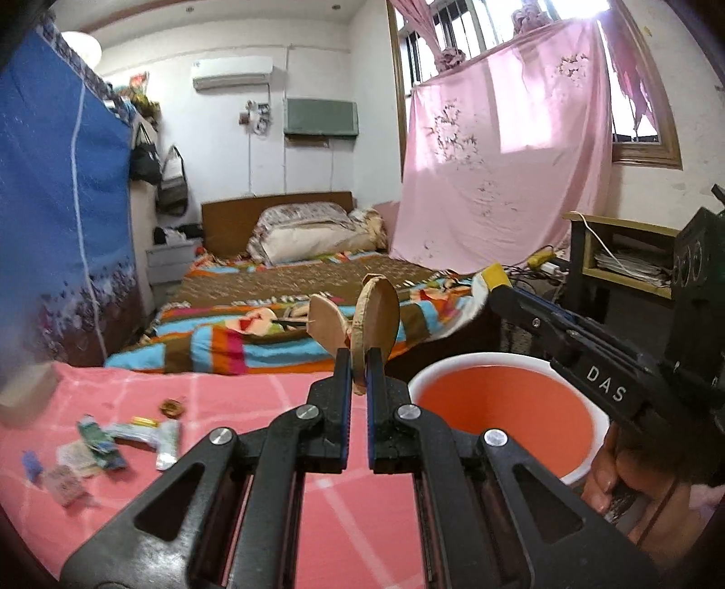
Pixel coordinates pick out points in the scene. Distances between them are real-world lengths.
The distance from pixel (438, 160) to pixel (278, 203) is 4.7 ft.
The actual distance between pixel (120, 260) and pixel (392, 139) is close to 6.5 ft.
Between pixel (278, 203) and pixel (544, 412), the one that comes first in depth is pixel (544, 412).
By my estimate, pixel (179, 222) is 6.8 ft from the camera.
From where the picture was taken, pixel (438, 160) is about 4.7 ft away.
